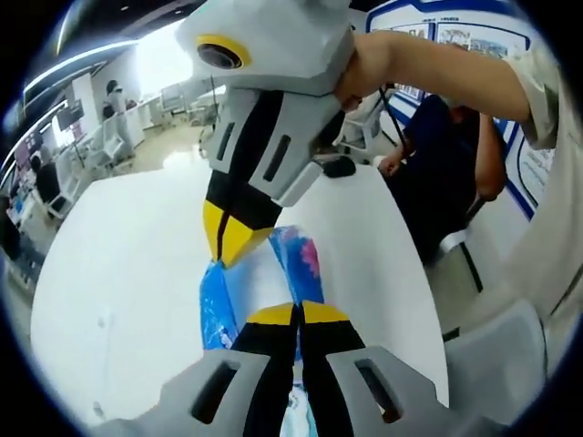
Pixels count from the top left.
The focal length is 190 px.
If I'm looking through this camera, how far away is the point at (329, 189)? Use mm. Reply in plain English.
It's 425 mm away.

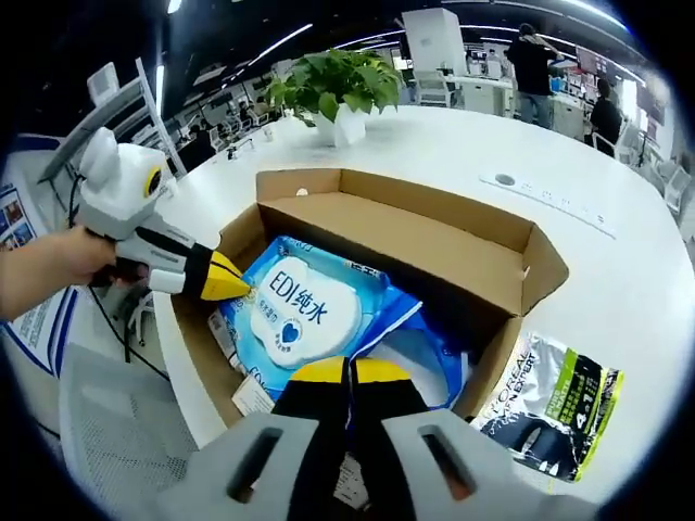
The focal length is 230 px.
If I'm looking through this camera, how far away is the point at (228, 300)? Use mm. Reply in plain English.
It's 196 mm away.

